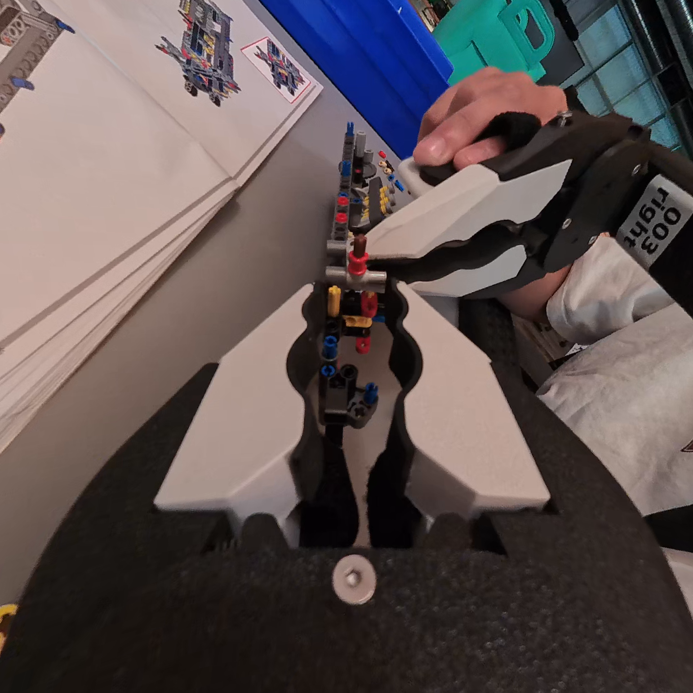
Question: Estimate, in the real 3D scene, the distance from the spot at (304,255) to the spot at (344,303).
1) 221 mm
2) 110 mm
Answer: 2)

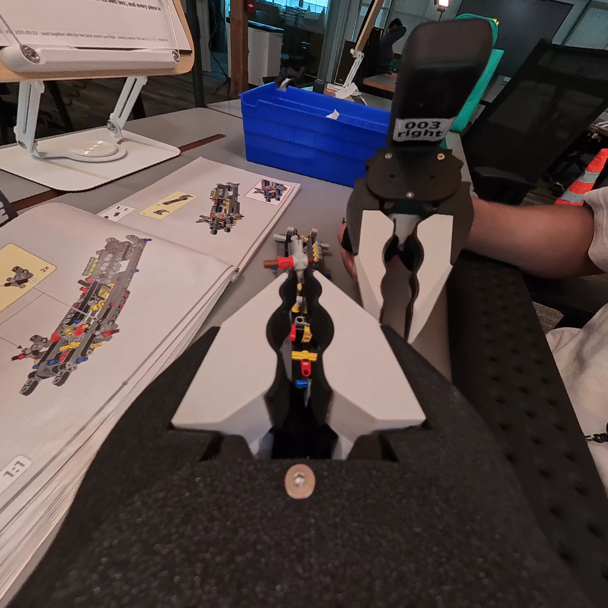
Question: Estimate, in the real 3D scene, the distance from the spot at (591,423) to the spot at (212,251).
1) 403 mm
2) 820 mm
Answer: 1)

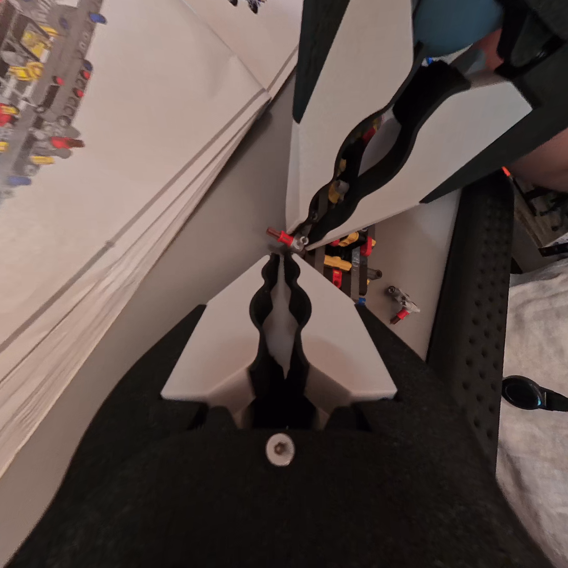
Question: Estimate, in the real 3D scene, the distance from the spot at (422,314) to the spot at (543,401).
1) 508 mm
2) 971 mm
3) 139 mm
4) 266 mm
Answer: 3)

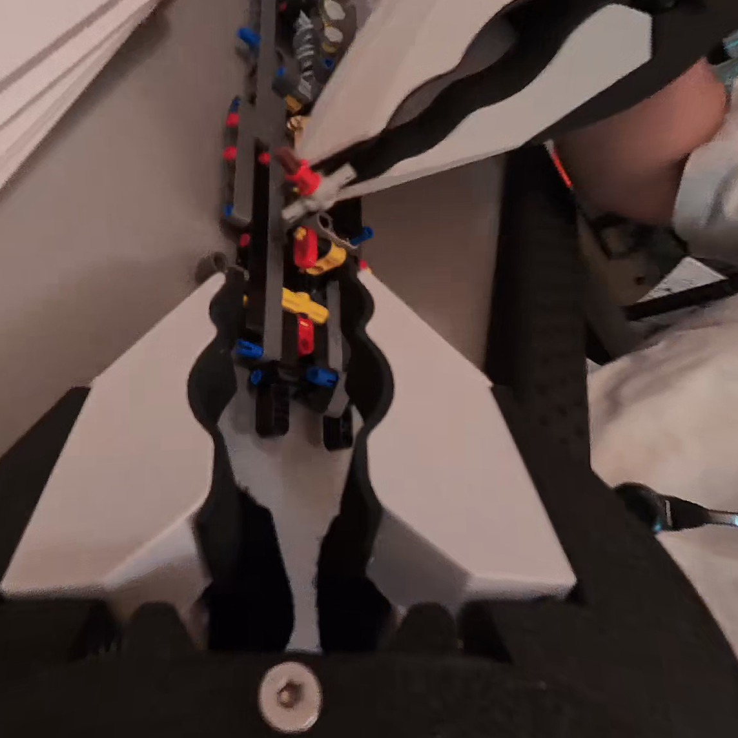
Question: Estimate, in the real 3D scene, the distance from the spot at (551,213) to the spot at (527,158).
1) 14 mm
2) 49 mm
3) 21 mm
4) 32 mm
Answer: 2)

